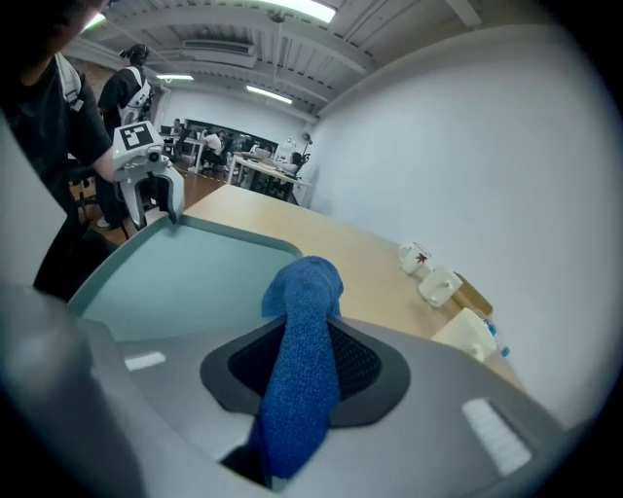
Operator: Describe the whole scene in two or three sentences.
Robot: A gripper holds a blue cloth over a light wooden table, with a pale green tray to the left and some white mugs to the right by a plain wall. Another white gripper with a black-and-white marker is at the far edge of the tray, near a person in dark clothing. In the background, people and desks can be seen in a room with bright ceiling lights.
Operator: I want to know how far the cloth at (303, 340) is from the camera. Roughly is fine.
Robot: 3in
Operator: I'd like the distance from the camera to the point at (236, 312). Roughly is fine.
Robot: 5in
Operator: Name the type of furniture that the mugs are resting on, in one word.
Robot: Table
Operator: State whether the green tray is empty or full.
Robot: The green tray looks empty.
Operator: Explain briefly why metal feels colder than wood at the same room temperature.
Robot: Metal conducts heat away from your skin faster than wood does.
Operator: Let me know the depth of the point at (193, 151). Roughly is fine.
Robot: 107in
